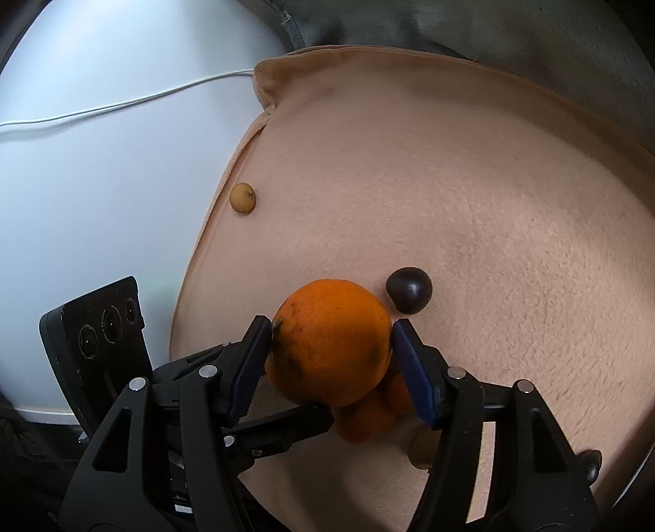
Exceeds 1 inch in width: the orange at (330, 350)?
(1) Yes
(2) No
1
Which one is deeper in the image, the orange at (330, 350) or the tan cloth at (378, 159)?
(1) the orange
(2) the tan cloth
2
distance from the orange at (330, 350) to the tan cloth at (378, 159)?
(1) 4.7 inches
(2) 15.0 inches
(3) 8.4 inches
1
